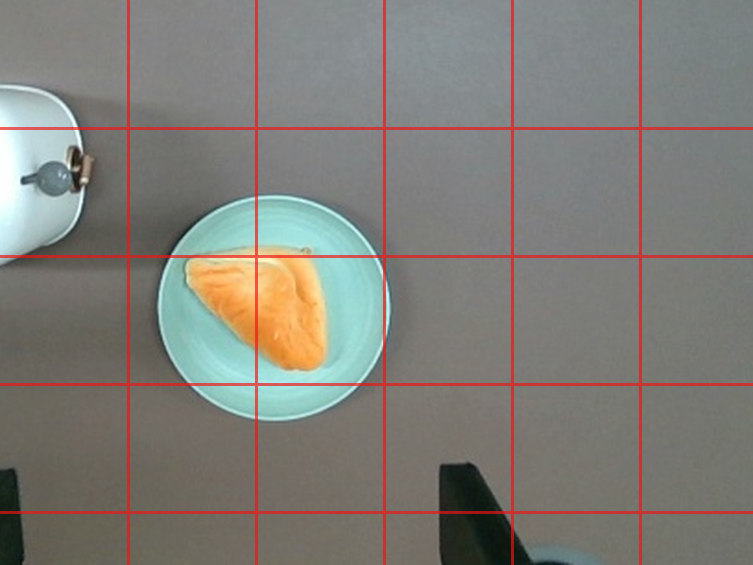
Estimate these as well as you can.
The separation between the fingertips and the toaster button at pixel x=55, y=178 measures 0.37 metres.
